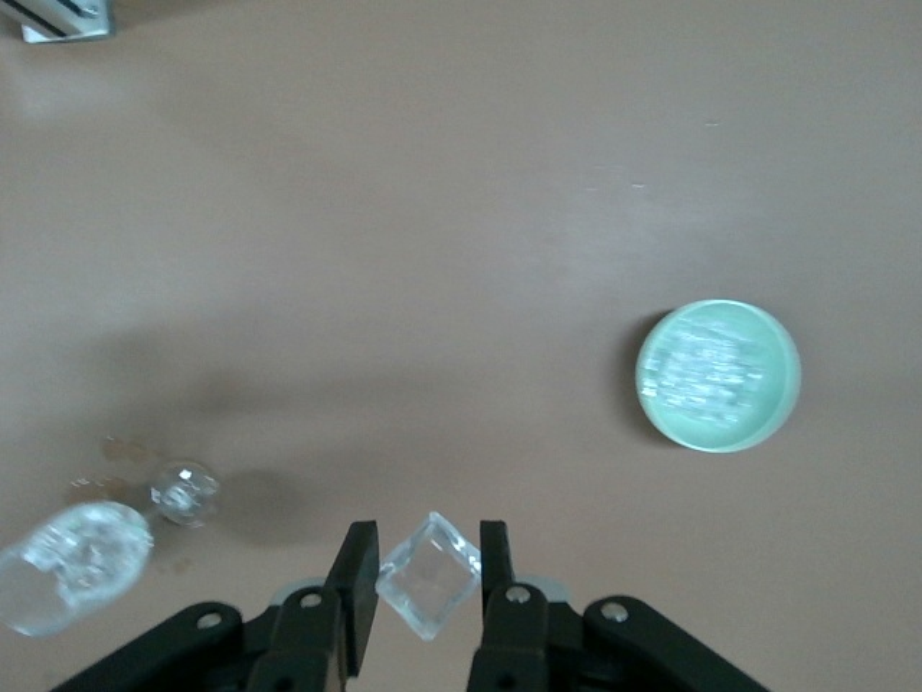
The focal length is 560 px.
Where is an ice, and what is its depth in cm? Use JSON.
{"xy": [430, 573], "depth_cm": 18.4}
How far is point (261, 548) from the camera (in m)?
0.57
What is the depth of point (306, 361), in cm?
55.4
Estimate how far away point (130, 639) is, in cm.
58.7
